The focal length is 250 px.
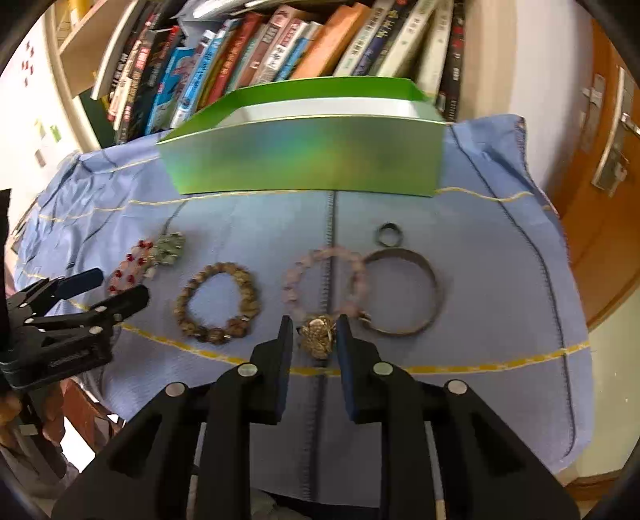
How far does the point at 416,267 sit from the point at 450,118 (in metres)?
0.319

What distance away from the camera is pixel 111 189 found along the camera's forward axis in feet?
1.092

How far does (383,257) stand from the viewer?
0.166 meters

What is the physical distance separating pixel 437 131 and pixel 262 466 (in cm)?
24.1

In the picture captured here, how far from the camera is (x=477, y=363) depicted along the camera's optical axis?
10.8cm

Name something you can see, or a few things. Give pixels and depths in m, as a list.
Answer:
- gold charm (318, 334): 0.127 m

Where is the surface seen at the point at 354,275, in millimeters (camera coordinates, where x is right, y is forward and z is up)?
(25, 161, -10)

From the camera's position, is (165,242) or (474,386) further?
(165,242)

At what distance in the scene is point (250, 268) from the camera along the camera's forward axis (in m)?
0.175

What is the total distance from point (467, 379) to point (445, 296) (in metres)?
0.055

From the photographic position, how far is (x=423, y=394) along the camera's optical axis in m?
0.066

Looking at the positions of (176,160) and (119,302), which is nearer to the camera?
(119,302)

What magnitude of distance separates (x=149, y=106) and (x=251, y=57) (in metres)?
0.224

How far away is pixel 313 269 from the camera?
0.551 ft

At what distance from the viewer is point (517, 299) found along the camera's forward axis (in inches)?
4.88

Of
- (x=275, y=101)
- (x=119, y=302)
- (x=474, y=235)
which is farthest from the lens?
(x=275, y=101)

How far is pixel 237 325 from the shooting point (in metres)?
0.141

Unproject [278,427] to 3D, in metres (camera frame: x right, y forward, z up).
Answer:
(-0.019, 0.104, -0.085)
